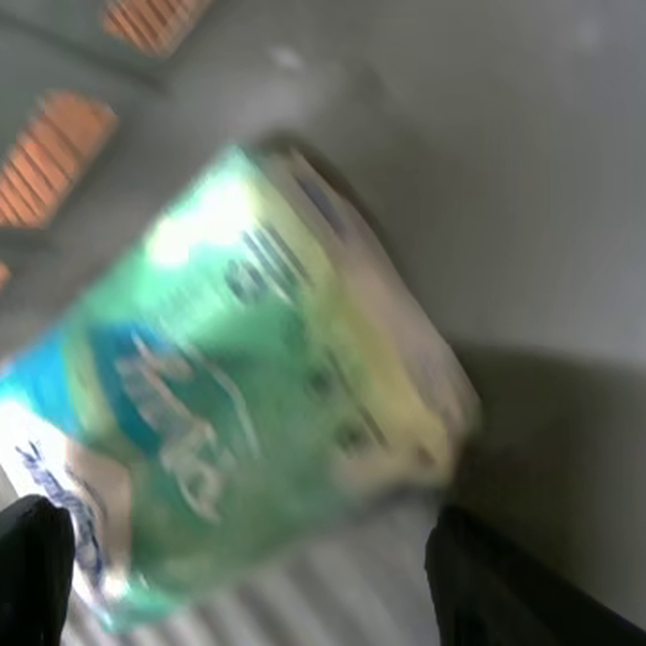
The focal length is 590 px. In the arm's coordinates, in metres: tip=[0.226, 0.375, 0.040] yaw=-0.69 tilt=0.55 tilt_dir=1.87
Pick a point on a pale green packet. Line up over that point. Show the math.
Pale green packet: at (239, 392)
Going straight down, the gripper lands at: (241, 531)
Offset right in the image ≈ 0.003 m
Offset up in the image ≈ 0.026 m
Image right, in the arm's axes = (cos(yaw), sin(yaw)) = (cos(-0.69), sin(-0.69)) = (0.771, -0.637)
Image up, in the arm's axes = (-sin(yaw), cos(yaw)) = (0.637, 0.771)
Move = offset right * image right + offset up * image up = 0.003 * (0.771, -0.637) + 0.026 * (0.637, 0.771) = (0.019, 0.018) m
Target = tip + move = (0.226, 0.375) + (0.019, 0.018) = (0.245, 0.393) m
Distance to move = sqrt(0.019^2 + 0.018^2) = 0.026 m
Already lined up (within 0.02 m)? 0.026 >= 0.02, so no
